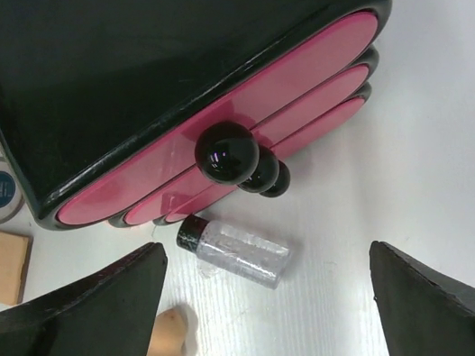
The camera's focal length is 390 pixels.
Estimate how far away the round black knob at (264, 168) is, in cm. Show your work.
Physical size ~ 2.7 cm
Edges: (251, 192), (273, 154)
Size in the image = sqrt((273 - 251)**2 + (192 - 154)**2) = 44 px
Depth = focal length * physical size / size in the image = 390 * 2.7 / 44 = 23.9 cm
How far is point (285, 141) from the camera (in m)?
0.270
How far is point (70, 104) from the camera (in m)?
0.168
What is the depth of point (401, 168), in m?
0.318
